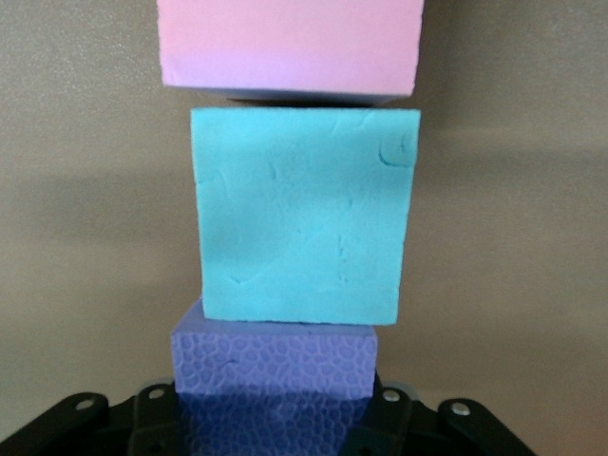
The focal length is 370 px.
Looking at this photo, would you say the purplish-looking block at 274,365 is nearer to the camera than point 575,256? Yes
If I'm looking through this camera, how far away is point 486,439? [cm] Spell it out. Nine centimetres
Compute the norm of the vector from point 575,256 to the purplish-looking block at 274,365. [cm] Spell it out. Fourteen centimetres
